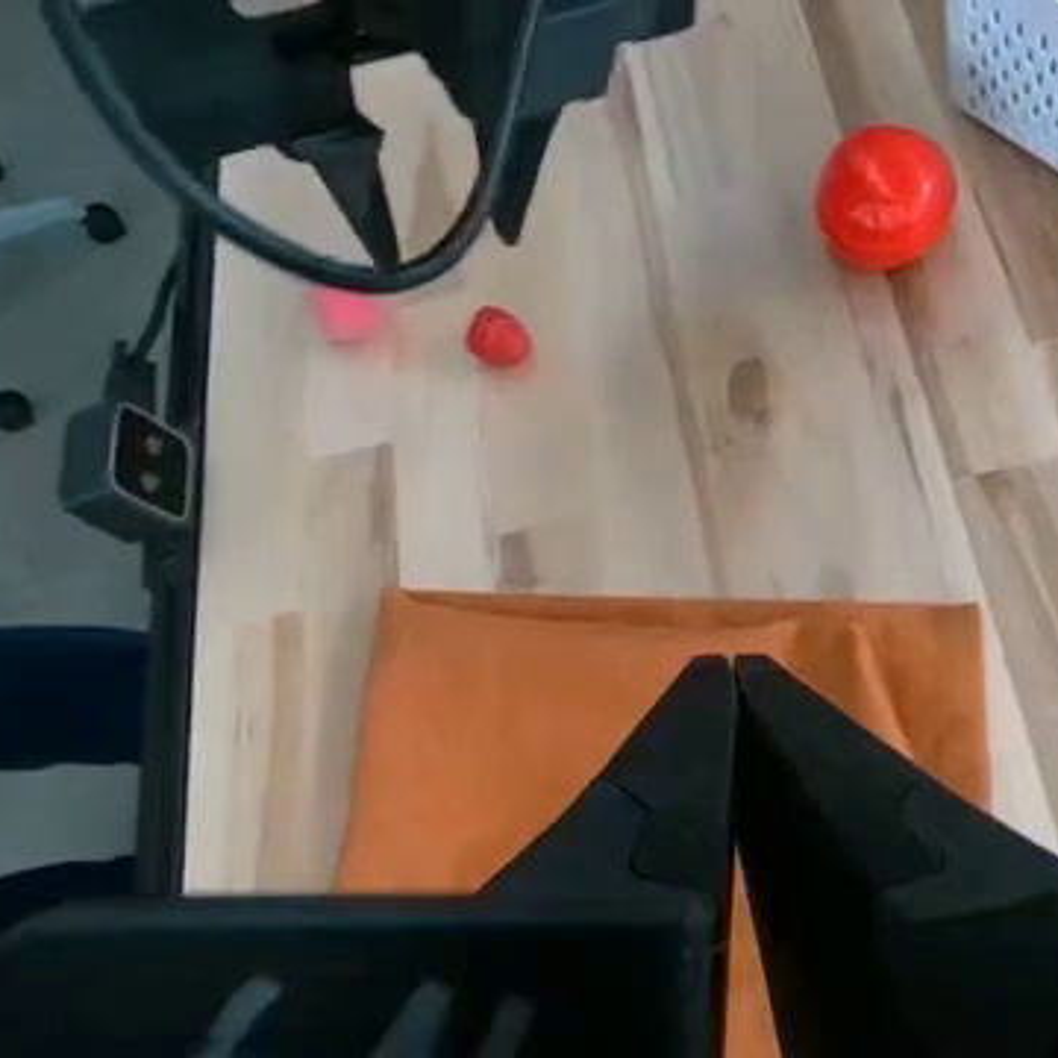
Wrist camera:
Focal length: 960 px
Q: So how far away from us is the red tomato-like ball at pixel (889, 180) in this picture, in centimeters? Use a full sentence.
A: The estimated depth of the red tomato-like ball at pixel (889, 180) from the camera is 36 centimeters.
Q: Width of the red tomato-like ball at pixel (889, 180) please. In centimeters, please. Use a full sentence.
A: Measured across, the red tomato-like ball at pixel (889, 180) comes to 5 centimeters.
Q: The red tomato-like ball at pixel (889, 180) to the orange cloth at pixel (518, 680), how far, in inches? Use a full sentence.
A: The vector from the red tomato-like ball at pixel (889, 180) to the orange cloth at pixel (518, 680) has a length of 9 inches.
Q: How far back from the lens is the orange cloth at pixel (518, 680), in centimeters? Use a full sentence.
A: From the lens, the orange cloth at pixel (518, 680) is about 35 centimeters away.
